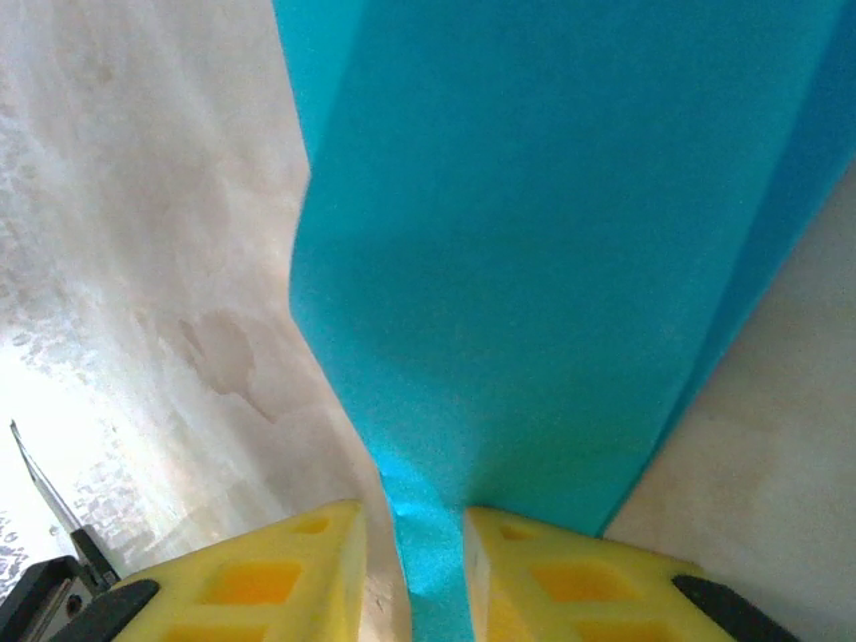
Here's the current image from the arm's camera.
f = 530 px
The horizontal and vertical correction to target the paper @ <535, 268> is 1.3 centimeters right and 5.0 centimeters up.
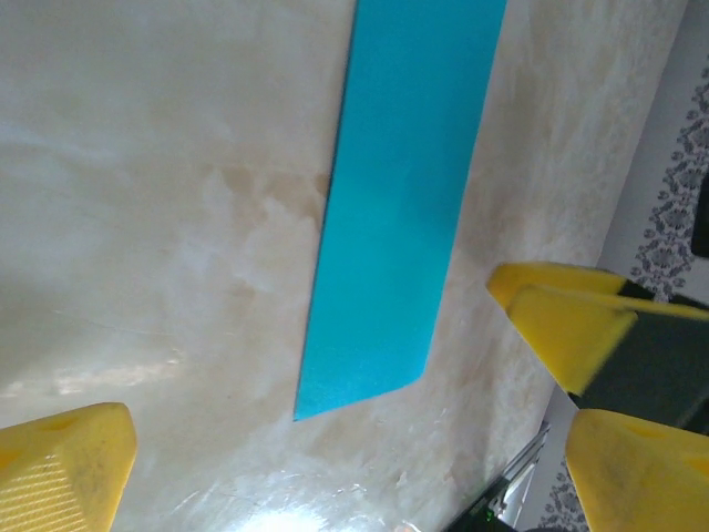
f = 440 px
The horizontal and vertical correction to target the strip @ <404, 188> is 2.4 centimeters right and 1.9 centimeters up.
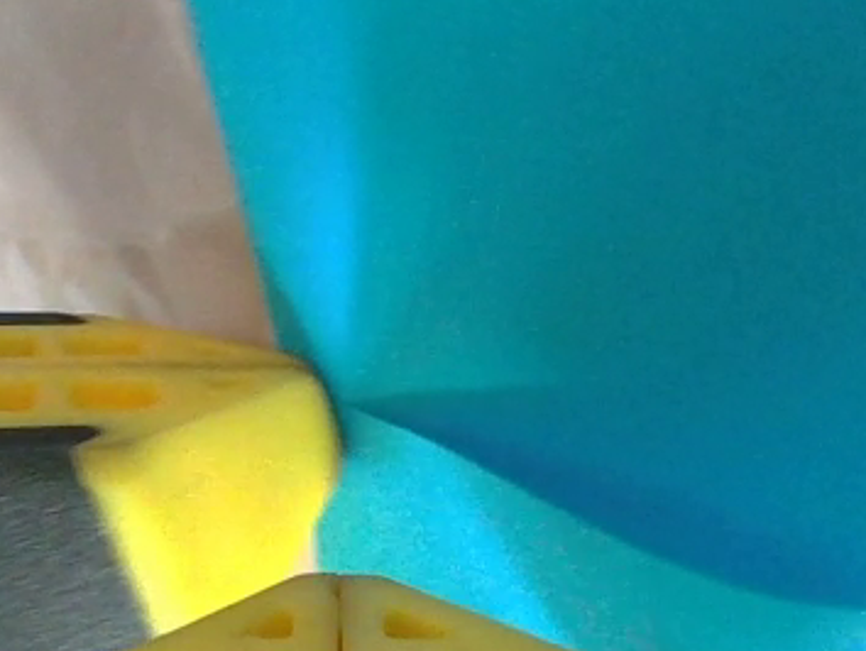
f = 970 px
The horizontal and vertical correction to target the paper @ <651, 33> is 2.7 centimeters right and 5.4 centimeters up.
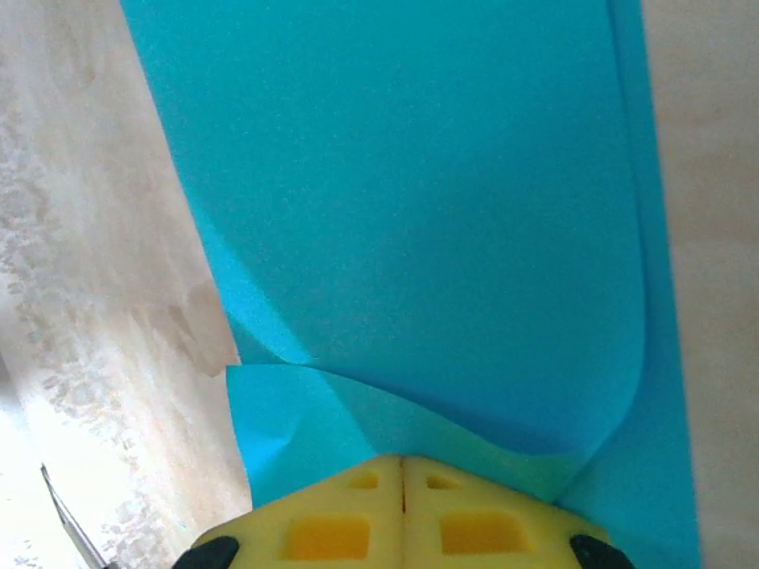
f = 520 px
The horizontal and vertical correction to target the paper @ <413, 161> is 0.1 centimeters right and 5.7 centimeters up.
